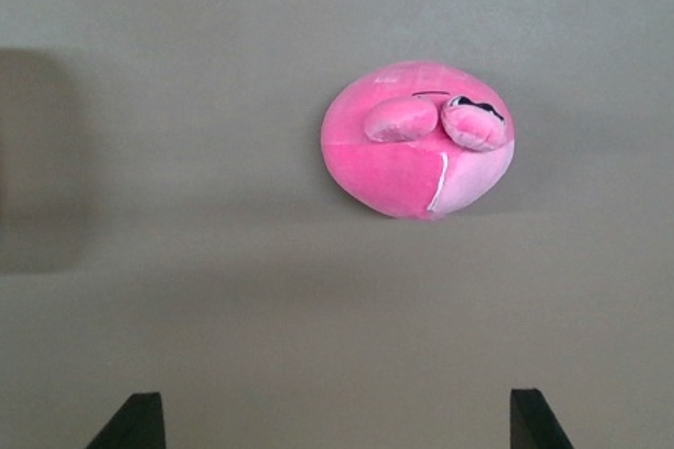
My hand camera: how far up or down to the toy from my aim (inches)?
Go 2.1 inches up.
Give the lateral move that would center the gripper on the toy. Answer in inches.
2.0 inches right, more or less.
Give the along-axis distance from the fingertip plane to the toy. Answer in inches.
Approx. 13.7 inches.
